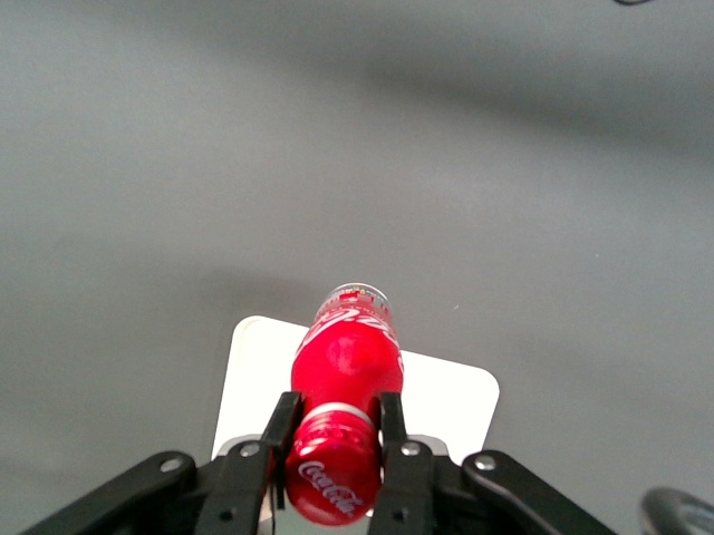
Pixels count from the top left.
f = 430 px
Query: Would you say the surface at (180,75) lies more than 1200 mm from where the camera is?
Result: Nope.
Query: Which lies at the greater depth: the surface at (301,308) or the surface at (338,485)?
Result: The surface at (301,308), by depth.
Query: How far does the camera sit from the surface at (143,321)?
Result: About 599 mm.
